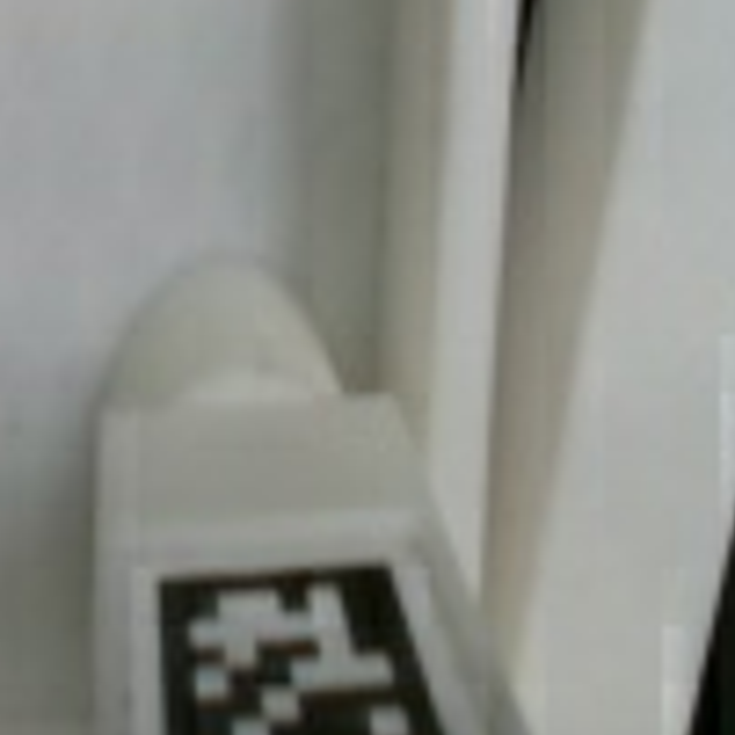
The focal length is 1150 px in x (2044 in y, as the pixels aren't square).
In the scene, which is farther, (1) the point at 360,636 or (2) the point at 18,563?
(2) the point at 18,563

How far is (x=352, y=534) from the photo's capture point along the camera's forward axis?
0.10 meters

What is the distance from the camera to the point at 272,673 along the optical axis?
88 millimetres

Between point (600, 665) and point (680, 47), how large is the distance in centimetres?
3.9

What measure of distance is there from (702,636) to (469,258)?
0.04m

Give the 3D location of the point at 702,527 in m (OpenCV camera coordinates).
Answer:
(0.037, 0.010, 0.134)

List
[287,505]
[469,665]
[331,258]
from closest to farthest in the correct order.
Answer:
[469,665] → [287,505] → [331,258]

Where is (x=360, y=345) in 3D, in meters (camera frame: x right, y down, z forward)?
(-0.001, -0.002, 0.148)

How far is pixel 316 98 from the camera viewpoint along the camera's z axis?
0.466ft

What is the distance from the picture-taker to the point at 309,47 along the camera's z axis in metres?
0.14

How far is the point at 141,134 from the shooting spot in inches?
5.43

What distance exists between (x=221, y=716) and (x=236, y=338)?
0.05 m

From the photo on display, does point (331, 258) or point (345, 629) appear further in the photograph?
point (331, 258)

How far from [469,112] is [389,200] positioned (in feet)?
0.08

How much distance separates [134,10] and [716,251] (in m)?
0.07

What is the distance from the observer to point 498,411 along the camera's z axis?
143 mm

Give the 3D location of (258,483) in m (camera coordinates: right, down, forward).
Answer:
(-0.010, 0.006, 0.107)

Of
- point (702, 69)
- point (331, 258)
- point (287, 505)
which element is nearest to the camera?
point (287, 505)

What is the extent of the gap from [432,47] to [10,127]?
5.0 cm

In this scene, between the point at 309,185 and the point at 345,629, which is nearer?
the point at 345,629

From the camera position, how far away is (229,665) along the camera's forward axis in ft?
0.29

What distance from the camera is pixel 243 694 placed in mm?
86

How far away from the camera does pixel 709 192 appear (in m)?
0.13
